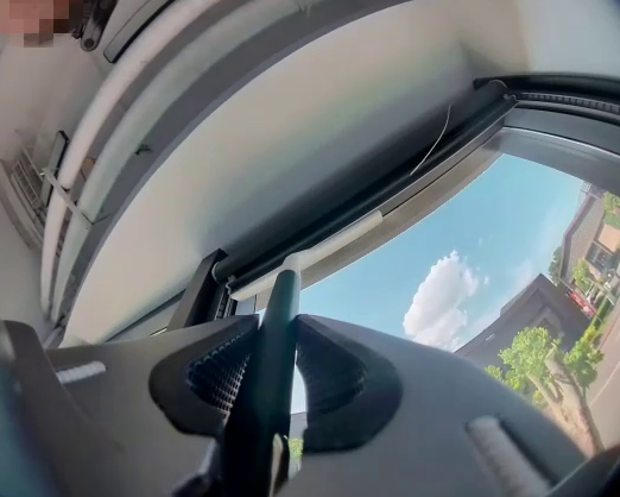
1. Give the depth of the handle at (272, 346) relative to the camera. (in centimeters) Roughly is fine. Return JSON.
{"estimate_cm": 10}
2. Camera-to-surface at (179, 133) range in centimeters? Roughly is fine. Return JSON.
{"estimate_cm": 43}
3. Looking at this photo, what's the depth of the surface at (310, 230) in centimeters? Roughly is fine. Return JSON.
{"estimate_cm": 30}
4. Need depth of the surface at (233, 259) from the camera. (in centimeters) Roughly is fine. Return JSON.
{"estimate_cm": 33}
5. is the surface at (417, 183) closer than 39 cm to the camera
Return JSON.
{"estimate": true}
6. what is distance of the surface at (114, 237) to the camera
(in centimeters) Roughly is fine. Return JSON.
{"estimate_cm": 33}
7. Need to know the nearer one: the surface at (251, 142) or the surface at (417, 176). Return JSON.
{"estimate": "surface at (417, 176)"}
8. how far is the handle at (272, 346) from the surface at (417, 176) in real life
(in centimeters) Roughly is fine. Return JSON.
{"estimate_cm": 30}
